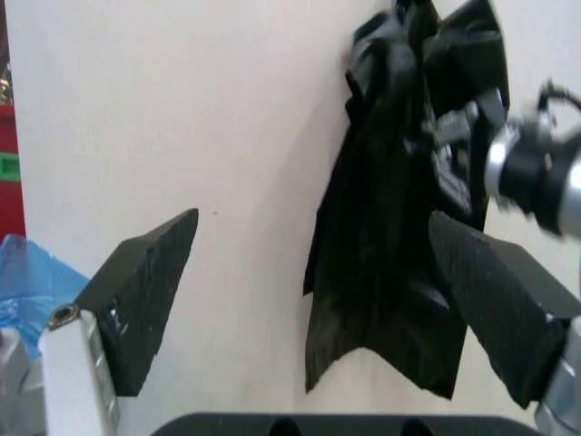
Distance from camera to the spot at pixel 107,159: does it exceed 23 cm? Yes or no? Yes
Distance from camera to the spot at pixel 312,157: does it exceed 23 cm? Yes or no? Yes
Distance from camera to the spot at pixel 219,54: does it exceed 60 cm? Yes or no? No
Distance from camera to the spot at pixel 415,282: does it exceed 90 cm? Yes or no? No
